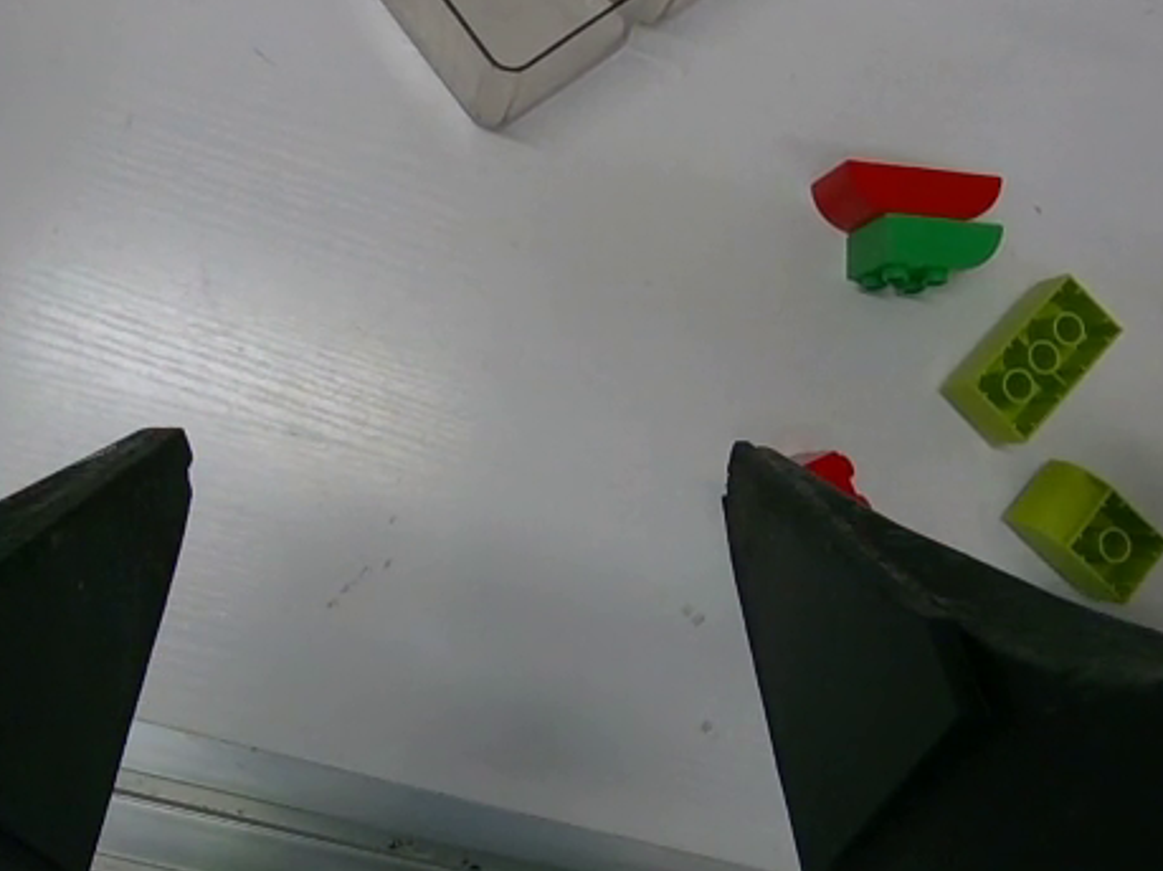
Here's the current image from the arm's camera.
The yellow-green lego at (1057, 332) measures 3.7 cm across.
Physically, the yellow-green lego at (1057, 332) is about 6.9 cm in length.
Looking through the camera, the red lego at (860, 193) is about 37.1 cm away.
